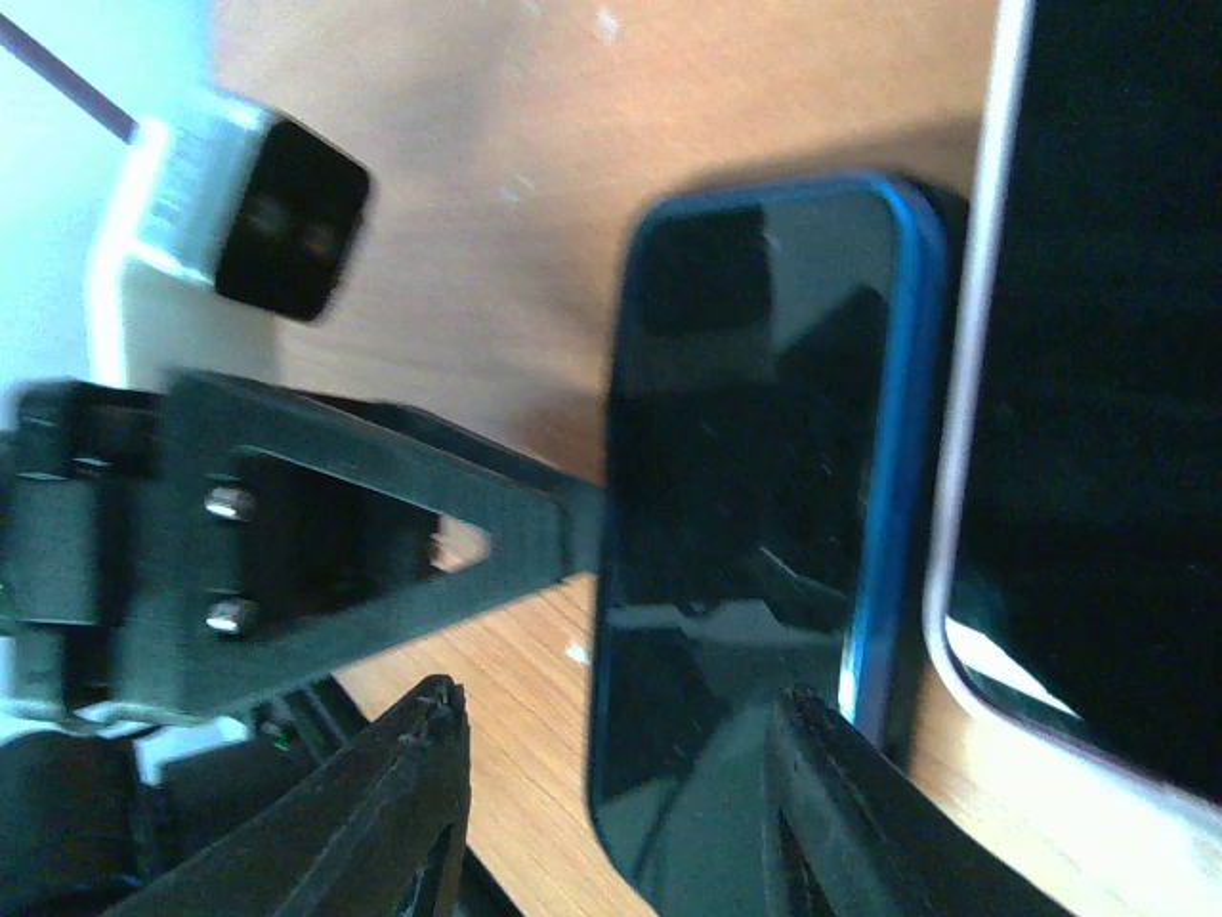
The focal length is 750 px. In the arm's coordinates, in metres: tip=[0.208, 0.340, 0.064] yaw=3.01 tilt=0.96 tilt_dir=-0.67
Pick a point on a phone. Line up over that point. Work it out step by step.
Phone: at (770, 482)
Spot straight below the gripper: (827, 642)
Error right in the image ≈ -0.012 m
Error up in the image ≈ 0.026 m
Image right, in the arm's axes = (cos(yaw), sin(yaw)) = (cos(3.01), sin(3.01)) = (-0.991, 0.131)
Image up, in the arm's axes = (-sin(yaw), cos(yaw)) = (-0.131, -0.991)
Move = error right · image right + error up · image up = -0.012 · (-0.991, 0.131) + 0.026 · (-0.131, -0.991) = (0.008, -0.027) m
Goal = tip + move = (0.208, 0.340) + (0.008, -0.027) = (0.216, 0.313) m
Distance to move = √(0.008² + (-0.027)²) = 0.028 m
Lined up already (within 0.02 m)? 0.028 ≥ 0.02, so no
